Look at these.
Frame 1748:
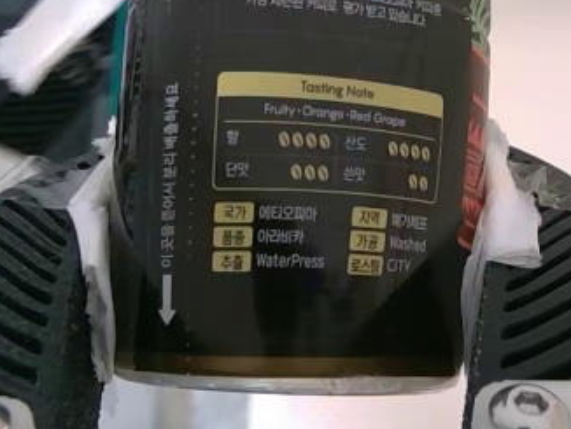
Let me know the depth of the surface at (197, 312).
~9.3 cm.

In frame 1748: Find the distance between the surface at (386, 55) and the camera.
~9.4 cm.

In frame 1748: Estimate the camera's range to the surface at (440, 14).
~9.7 cm.

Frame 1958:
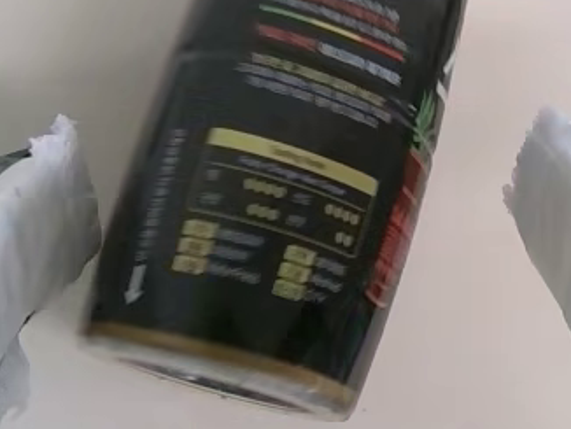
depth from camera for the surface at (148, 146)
~13.2 cm.

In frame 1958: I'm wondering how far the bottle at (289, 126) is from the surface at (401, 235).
~3.1 cm.

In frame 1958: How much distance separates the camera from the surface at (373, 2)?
~13.5 cm.

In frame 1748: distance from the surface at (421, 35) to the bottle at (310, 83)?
~1.8 cm.

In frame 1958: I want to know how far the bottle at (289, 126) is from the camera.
~12.5 cm.

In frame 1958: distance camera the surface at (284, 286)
~12.0 cm.

